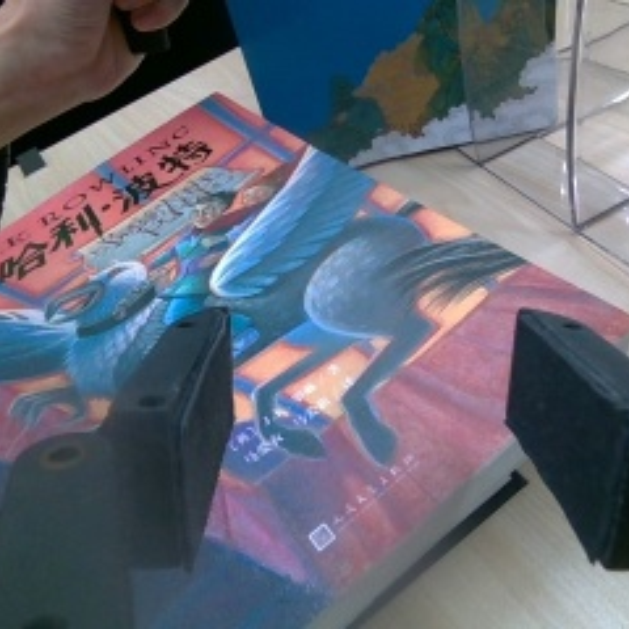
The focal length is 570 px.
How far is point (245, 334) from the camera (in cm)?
18.6
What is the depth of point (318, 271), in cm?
19.6
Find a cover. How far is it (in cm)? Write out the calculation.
Location: (365, 85)
Endpoints: (252, 82), (554, 82)
Apparent size = 554 - 252 = 302 px
Actual size ~ 18.0 cm
Distance from the camera = focal length * actual size / apparent size = 570 * 18.0 / 302 = 34.0 cm
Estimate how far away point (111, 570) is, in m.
0.05
